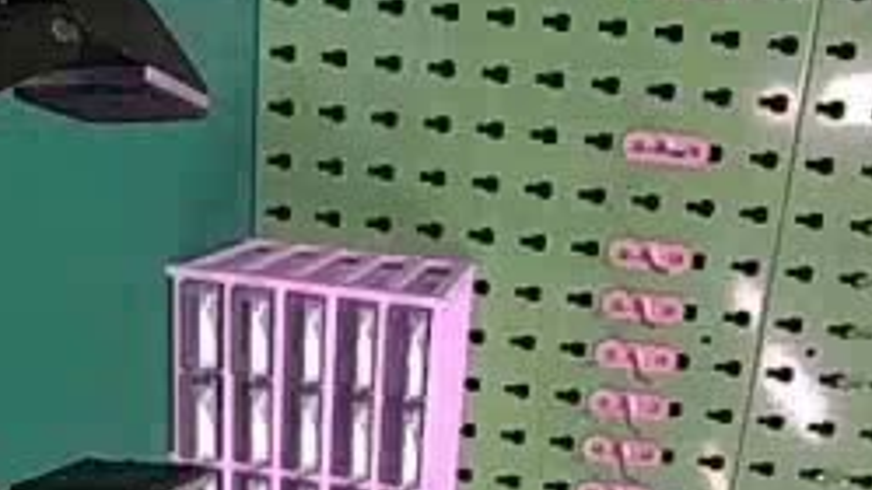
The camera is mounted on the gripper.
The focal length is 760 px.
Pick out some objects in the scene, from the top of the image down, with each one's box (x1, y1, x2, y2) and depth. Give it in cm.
pink pegboard hook: [623, 130, 714, 168], 68.8 cm
pink pegboard hook: [609, 238, 697, 276], 71.3 cm
pink pegboard hook: [602, 287, 686, 329], 72.2 cm
pink pegboard hook: [595, 340, 683, 378], 73.1 cm
pink pegboard hook: [588, 388, 672, 424], 74.5 cm
pink pegboard hook: [581, 434, 662, 469], 76.2 cm

